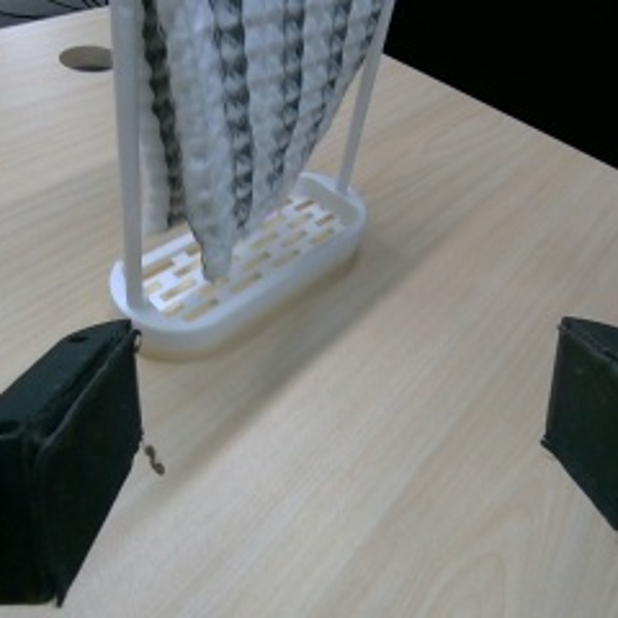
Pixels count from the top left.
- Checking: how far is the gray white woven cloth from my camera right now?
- 187 mm, roughly.
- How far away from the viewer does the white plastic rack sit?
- The depth is 289 mm.
